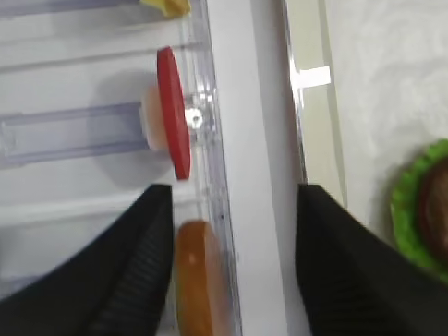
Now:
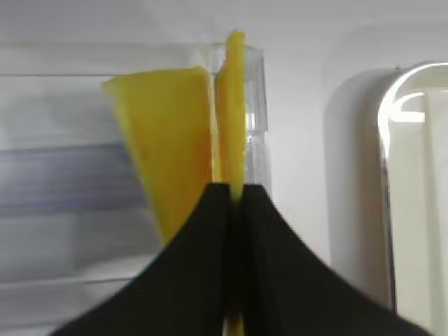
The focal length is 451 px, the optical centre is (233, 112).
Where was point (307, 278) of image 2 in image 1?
on the gripper
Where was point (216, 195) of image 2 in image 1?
on the gripper
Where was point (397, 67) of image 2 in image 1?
out of view
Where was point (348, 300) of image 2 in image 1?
on the gripper
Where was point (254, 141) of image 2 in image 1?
out of view
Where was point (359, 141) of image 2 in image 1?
out of view
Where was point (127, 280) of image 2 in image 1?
[116, 50]
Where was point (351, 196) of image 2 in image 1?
out of view
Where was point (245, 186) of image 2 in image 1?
on the gripper
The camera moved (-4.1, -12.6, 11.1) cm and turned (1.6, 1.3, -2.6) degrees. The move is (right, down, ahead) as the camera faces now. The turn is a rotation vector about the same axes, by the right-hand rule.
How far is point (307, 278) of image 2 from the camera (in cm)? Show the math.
Match in image 1: it moves with the camera, so can't triangulate
Estimated depth ≈ 7.3 cm
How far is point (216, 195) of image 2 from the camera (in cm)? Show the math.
Match in image 1: it moves with the camera, so can't triangulate
Estimated depth ≈ 10.8 cm
